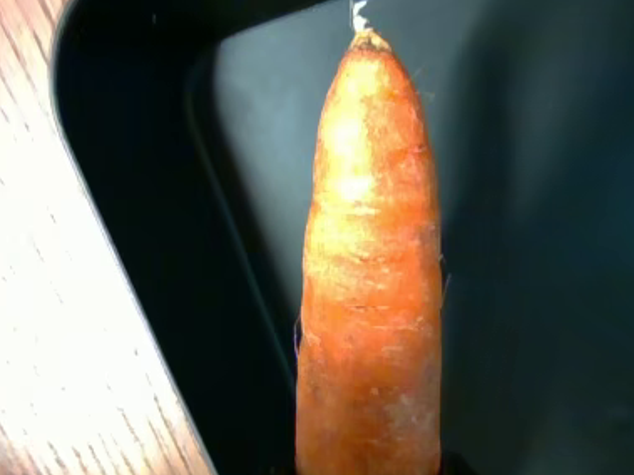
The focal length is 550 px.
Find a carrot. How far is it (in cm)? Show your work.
Location: (367, 402)
Endpoints: (301, 307), (440, 309)
Apparent span = √((440 - 301)² + (309 - 307)²) = 139 px
Real span ≈ 2.1 cm
Depth = focal length × real span / apparent span = 550 × 2.1 / 139 = 8.3 cm
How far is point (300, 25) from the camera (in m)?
0.124
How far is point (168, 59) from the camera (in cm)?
12.3
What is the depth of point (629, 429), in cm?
15.3
